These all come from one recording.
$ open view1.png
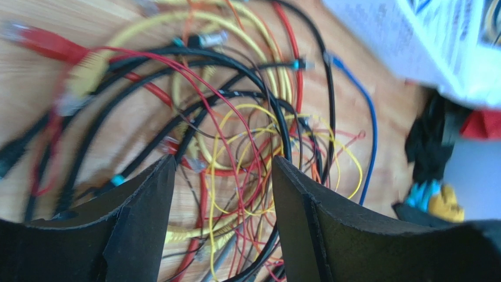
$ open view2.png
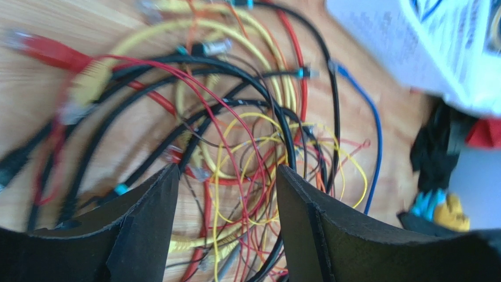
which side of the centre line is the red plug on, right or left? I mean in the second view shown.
left
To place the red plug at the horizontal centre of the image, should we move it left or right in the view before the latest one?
right
